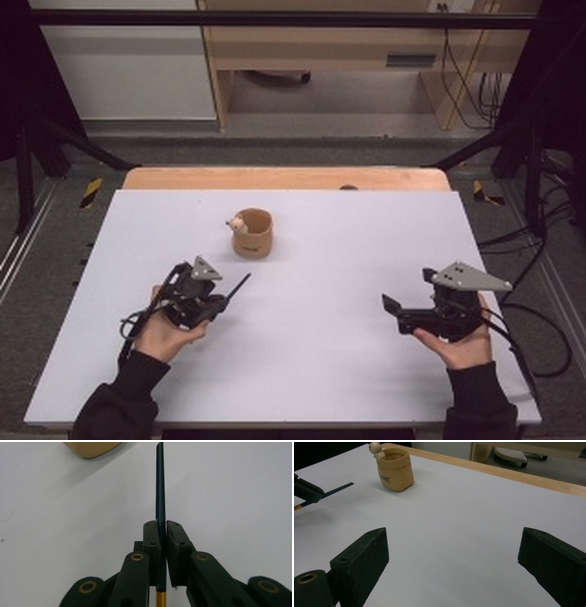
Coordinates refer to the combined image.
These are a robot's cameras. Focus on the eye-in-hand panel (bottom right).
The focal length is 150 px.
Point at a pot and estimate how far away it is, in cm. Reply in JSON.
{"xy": [395, 470], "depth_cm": 32.0}
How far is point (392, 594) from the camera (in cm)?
19.6
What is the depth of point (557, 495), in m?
0.326
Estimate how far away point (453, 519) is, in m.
0.288
